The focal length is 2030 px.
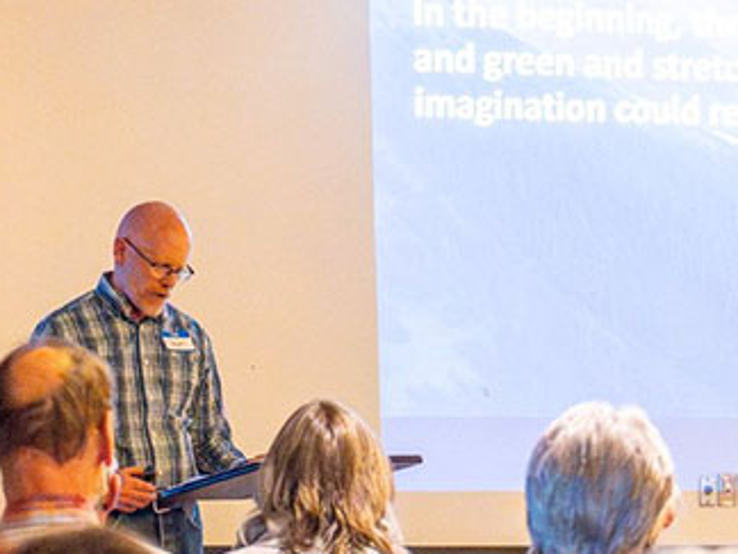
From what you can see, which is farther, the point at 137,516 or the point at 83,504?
the point at 137,516

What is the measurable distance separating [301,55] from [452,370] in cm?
115

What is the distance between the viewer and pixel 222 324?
656 cm

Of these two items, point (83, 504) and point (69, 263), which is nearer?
point (83, 504)

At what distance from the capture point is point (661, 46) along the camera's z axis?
6.95 meters

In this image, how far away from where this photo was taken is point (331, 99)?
6678 millimetres

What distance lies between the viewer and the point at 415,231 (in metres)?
6.74

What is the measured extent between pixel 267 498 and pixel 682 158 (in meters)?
3.64

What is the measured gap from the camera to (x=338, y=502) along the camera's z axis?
361 centimetres

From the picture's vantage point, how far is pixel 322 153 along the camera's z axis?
262 inches

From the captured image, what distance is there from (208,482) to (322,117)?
7.63 feet

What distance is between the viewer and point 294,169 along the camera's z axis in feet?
21.8

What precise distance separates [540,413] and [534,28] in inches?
50.7

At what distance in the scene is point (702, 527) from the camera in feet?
22.7

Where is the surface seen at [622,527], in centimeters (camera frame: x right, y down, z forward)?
(37, 37, 298)

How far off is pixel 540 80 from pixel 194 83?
118cm

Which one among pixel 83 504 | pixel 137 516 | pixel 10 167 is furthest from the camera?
pixel 10 167

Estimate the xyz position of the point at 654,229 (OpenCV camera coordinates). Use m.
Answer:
(0.97, -0.16, 6.94)

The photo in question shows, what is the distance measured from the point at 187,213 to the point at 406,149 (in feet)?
2.52

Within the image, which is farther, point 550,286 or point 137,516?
point 550,286

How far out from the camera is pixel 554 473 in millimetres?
3017

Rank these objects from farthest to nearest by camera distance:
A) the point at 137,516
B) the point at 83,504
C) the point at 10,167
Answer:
1. the point at 10,167
2. the point at 137,516
3. the point at 83,504

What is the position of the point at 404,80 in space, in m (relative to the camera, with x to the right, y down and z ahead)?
(0.12, -0.65, 6.74)
